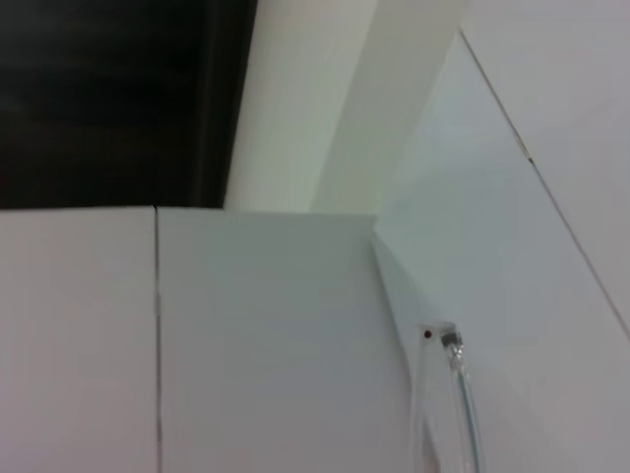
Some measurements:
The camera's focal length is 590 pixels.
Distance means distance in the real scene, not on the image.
**Question:** Report the point-to-point distance between the spot at (x=47, y=154) and the spot at (x=387, y=134).
**Answer:** About 2.20m.

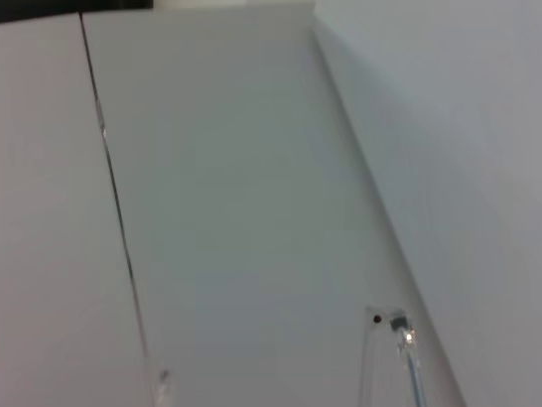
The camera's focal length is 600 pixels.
**Question:** Report the point-to-point distance between the spot at (x=446, y=85) and the spot at (x=308, y=316).
**Answer:** About 0.30m.

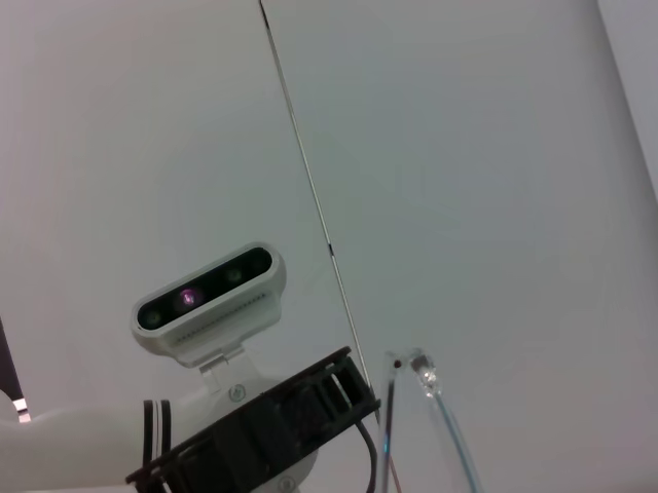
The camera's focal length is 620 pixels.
**Question:** Report the point-to-point distance between the spot at (x=422, y=188) and the spot at (x=271, y=99).
**Answer:** About 0.19m.

